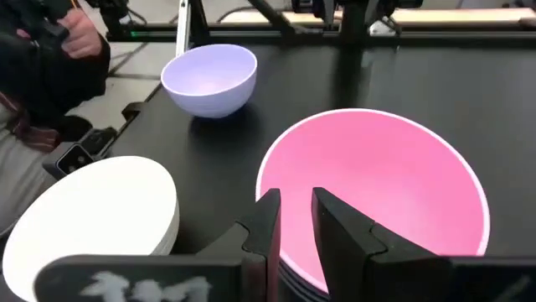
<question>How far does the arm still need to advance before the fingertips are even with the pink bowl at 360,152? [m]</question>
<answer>About 0.131 m</answer>
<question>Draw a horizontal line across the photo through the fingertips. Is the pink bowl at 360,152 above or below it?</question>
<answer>Above</answer>
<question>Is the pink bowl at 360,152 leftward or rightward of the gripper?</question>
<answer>Right</answer>
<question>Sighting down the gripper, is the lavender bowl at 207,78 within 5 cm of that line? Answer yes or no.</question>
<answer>No</answer>
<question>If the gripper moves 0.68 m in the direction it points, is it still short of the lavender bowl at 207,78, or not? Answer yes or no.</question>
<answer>No</answer>
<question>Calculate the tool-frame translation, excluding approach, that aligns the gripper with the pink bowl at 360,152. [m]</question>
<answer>0.071 m right; 0.028 m down</answer>
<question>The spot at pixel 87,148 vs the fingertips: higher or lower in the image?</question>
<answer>Higher</answer>
